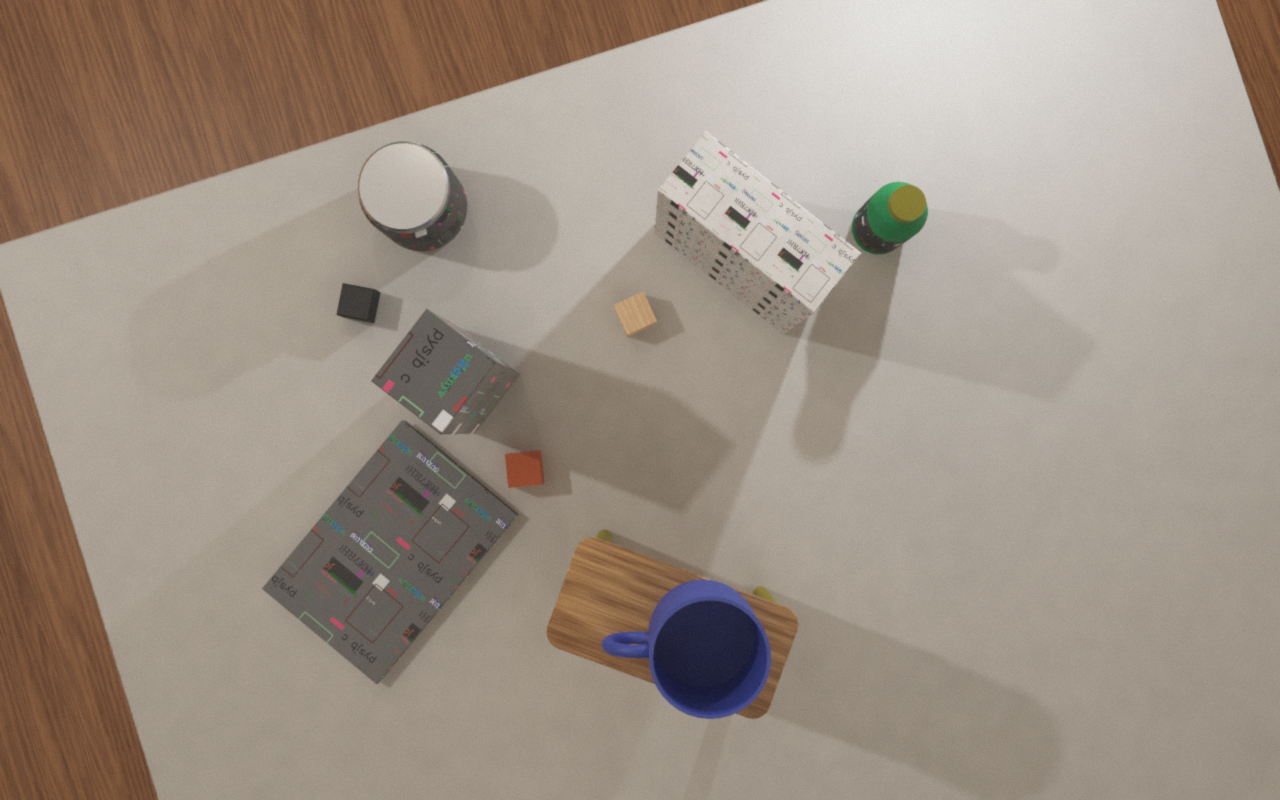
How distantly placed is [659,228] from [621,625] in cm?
35.8

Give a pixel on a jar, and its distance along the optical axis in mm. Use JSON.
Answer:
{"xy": [412, 196], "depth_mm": 1153}

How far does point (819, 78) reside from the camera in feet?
4.15

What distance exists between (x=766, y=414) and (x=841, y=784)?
35.2cm

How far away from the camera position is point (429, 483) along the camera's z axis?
124.3cm

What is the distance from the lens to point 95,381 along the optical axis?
1259 mm

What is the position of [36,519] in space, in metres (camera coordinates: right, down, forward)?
(-0.893, 0.177, 1.982)

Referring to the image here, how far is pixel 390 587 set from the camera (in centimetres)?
124.1

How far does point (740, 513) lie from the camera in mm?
1257

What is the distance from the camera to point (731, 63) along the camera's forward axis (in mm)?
1266

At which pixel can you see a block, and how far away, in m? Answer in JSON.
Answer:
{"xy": [524, 469], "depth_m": 1.226}

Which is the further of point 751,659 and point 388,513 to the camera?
point 388,513

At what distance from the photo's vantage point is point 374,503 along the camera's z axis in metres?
1.24

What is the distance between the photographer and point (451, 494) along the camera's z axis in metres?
1.24

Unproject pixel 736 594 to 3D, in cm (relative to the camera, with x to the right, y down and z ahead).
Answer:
(7.6, 15.4, 106.2)

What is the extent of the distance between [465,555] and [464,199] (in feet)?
1.08

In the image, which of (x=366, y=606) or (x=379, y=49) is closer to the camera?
(x=366, y=606)

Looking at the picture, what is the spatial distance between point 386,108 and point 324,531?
0.94 meters
